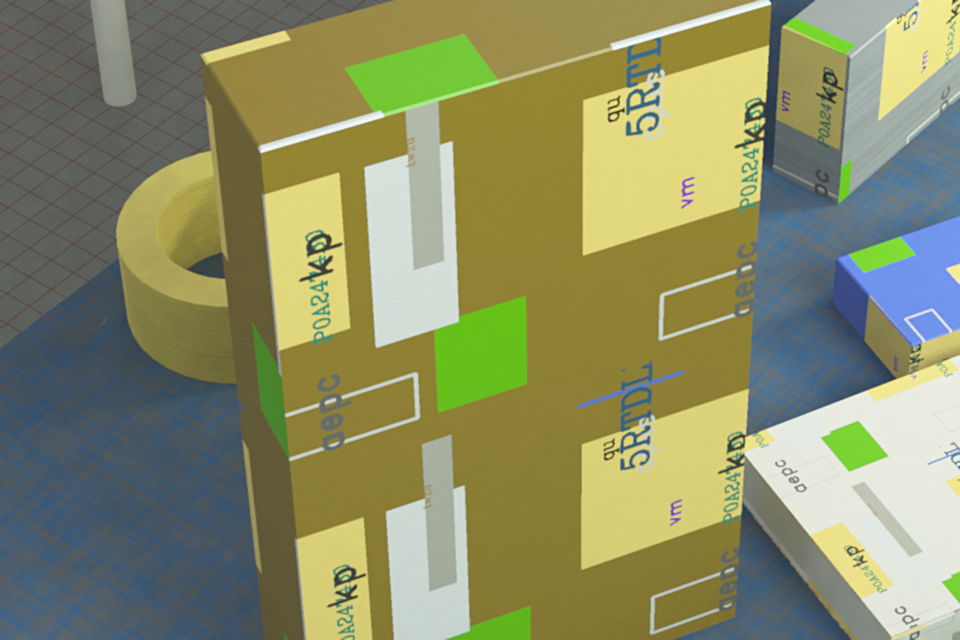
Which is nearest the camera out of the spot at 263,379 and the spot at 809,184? For the spot at 263,379 versus the spot at 809,184, closer to the camera is the spot at 263,379.
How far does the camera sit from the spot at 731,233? The spot at 731,233 appears at a camera distance of 1.055 metres.
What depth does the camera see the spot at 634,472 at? Relative to the camera, the spot at 634,472 sits at a depth of 1.119 metres.
